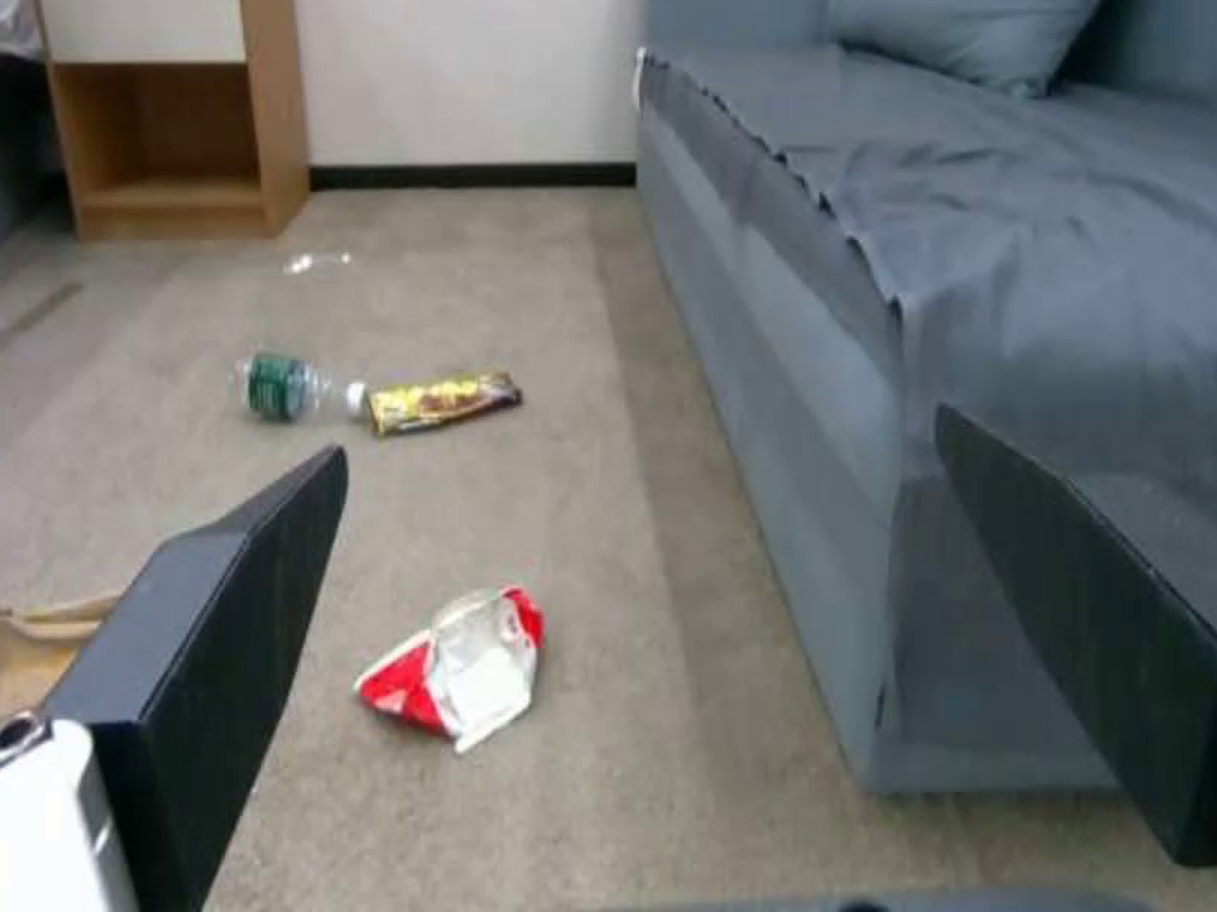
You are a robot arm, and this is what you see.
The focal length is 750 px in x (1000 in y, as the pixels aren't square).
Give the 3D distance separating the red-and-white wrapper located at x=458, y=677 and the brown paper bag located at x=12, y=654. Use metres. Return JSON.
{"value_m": 0.367}

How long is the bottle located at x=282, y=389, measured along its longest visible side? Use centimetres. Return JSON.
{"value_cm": 17.9}

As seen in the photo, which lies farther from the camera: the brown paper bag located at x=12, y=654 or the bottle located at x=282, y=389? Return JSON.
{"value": "bottle"}

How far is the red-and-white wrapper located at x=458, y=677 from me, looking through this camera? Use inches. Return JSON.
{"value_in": 23.9}

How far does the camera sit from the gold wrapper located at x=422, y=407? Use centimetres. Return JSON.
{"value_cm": 98.5}

